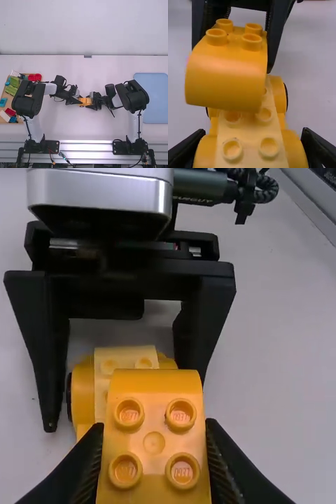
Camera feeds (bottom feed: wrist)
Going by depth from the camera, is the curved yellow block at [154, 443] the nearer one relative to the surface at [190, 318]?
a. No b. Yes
b
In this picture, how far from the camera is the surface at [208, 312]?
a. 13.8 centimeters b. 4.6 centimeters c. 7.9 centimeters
a
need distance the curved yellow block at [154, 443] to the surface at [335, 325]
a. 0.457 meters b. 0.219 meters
b
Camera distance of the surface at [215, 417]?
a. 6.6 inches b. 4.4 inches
a
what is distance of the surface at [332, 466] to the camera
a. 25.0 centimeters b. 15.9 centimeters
b
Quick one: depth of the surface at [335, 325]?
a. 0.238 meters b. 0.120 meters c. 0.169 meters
a
